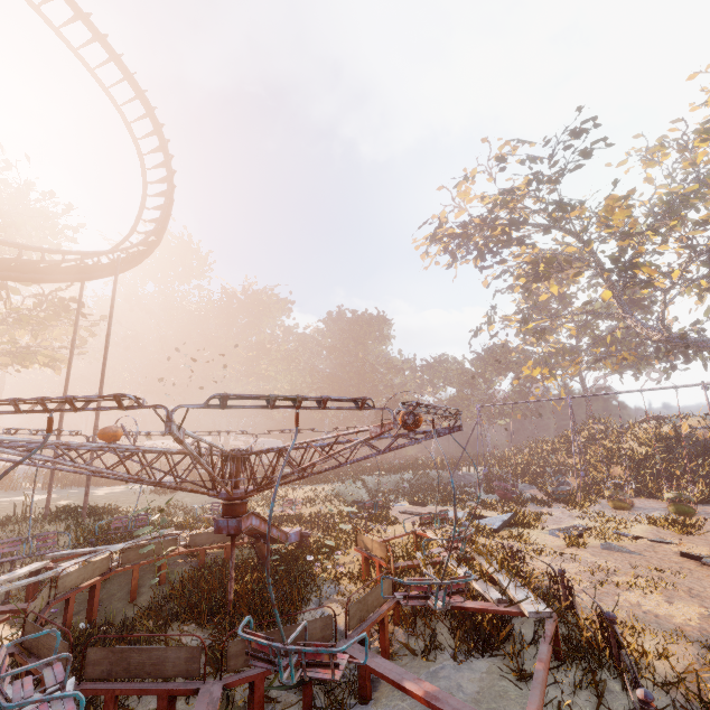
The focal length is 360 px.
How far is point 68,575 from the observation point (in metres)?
7.37

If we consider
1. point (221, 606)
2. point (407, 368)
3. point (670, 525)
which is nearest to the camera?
point (221, 606)

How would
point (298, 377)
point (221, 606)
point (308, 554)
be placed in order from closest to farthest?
point (221, 606), point (308, 554), point (298, 377)

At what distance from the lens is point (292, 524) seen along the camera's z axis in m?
16.1

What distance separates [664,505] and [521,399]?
41815 mm

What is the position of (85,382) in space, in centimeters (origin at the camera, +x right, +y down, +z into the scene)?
(-4516, 463, 5989)

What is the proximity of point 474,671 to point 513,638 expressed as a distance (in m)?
1.04

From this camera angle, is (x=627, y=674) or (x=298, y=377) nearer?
(x=627, y=674)

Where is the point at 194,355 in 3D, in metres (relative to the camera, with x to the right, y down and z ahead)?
(-26.03, 0.12, 57.91)

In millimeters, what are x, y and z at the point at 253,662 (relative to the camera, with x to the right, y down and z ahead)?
(-1062, 3220, 3737)

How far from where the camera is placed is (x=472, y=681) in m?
5.39

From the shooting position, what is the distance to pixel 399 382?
6495cm

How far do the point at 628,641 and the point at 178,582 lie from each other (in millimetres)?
9456

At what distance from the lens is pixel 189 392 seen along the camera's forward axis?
57605 millimetres

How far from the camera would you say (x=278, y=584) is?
29.3ft

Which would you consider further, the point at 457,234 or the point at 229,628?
the point at 457,234

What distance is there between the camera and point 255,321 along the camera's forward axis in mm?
73642

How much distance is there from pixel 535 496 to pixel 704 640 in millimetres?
18008

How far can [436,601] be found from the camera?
4941 millimetres

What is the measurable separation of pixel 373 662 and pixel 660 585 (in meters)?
7.94

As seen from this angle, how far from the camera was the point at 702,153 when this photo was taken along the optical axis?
27.3 meters

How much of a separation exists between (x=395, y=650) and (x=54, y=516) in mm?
14908

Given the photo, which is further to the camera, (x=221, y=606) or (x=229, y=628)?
(x=221, y=606)
